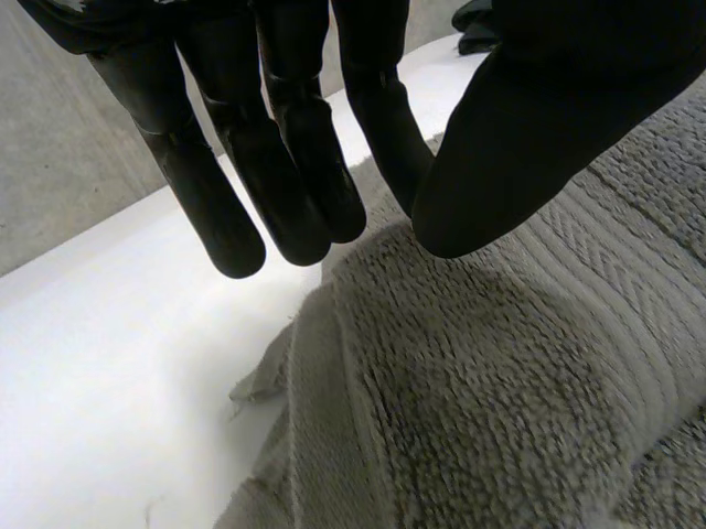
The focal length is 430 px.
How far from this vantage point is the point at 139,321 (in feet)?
0.887

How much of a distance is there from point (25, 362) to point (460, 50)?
23.41 inches

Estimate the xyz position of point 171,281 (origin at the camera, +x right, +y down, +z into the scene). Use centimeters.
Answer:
(-12.8, 0.9, 30.3)

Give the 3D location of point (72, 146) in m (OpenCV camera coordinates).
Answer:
(-0.354, -0.154, 0.539)

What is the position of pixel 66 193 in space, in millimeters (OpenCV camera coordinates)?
(-365, -95, 545)

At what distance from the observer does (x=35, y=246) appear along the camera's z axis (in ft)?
1.756

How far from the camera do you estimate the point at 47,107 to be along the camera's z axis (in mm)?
517

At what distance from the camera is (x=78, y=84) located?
1.743 feet

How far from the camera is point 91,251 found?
0.456 metres

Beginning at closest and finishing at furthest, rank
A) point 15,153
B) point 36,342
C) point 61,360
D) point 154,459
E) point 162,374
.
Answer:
point 154,459 → point 162,374 → point 61,360 → point 36,342 → point 15,153

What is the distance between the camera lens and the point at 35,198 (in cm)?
52.6

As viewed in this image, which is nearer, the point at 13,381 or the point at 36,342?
the point at 13,381

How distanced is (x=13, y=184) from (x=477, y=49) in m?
0.599

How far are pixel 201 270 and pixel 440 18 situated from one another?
83.7 centimetres

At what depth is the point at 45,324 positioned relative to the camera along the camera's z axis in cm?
32.6

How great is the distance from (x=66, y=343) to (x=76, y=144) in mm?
369

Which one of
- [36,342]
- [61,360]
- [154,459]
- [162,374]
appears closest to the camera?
[154,459]

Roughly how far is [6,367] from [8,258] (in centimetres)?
31.0

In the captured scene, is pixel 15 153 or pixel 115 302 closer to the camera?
pixel 115 302

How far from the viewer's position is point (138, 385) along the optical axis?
0.696ft

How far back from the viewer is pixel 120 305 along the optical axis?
302 millimetres

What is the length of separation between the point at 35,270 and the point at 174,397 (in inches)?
16.06
